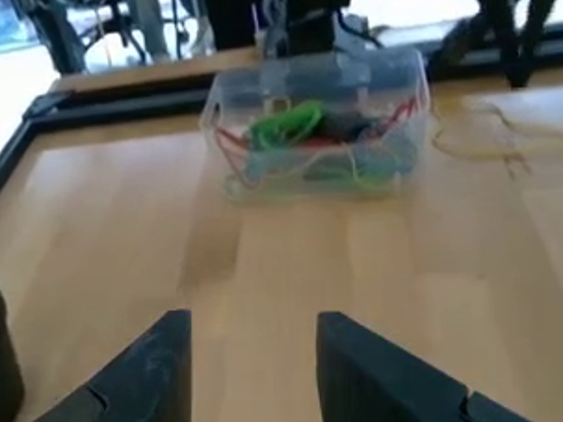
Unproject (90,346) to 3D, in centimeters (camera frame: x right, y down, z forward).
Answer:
(-15.0, 10.7, 45.3)

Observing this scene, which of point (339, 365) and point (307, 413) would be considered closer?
point (339, 365)

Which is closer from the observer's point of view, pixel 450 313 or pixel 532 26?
pixel 532 26

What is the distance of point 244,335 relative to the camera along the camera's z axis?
17.62 inches

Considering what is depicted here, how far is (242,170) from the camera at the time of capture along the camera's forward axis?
560 millimetres

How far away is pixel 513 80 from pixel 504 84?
28.9 cm

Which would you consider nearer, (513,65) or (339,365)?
(339,365)

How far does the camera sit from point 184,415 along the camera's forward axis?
9.1cm

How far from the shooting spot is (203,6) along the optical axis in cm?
98.8

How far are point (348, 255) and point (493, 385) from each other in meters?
0.15

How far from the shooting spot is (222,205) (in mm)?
582

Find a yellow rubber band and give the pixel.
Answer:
[521,129]

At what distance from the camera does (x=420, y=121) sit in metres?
0.53

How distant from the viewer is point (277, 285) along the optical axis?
48.6 centimetres

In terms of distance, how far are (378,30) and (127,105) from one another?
34.5cm

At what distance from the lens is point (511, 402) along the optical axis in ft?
1.26

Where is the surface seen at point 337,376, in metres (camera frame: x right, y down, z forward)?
(0.008, 0.025, 0.094)

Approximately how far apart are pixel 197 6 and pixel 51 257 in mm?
590
